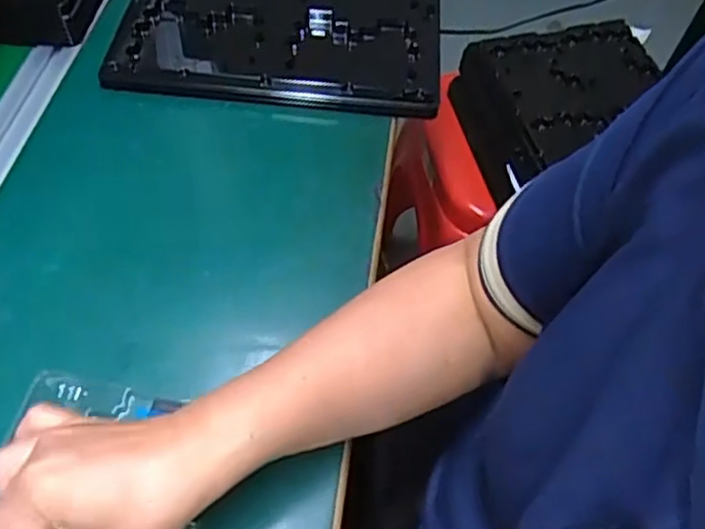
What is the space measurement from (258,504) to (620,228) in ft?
0.80

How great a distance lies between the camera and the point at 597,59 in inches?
34.80

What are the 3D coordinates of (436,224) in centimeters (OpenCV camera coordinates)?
(11.7, -5.7, 98.2)

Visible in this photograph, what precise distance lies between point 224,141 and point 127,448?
1.037 ft

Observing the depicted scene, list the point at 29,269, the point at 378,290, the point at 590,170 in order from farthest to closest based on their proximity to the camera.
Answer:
the point at 29,269
the point at 378,290
the point at 590,170

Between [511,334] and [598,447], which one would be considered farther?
[511,334]

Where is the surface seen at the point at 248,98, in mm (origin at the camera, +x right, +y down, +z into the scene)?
(-91, -144, 582)

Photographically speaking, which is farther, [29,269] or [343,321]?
[29,269]

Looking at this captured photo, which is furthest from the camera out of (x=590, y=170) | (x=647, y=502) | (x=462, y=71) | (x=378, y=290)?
(x=462, y=71)

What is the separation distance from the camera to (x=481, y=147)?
1007 mm

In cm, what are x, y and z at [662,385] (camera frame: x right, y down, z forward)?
(10.2, 4.0, 23.7)

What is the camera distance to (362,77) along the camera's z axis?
57.6 centimetres

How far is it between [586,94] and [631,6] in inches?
10.85

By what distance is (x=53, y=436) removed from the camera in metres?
0.32

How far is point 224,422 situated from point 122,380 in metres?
0.12

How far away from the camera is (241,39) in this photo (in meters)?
0.62

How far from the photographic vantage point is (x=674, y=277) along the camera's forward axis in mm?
247

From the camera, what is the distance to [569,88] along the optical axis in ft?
2.84

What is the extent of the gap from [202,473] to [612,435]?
0.18 meters

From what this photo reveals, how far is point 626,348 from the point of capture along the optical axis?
0.830 feet

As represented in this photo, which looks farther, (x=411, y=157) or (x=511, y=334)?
(x=411, y=157)

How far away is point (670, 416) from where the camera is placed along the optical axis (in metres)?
0.23

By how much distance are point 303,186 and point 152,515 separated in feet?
1.00
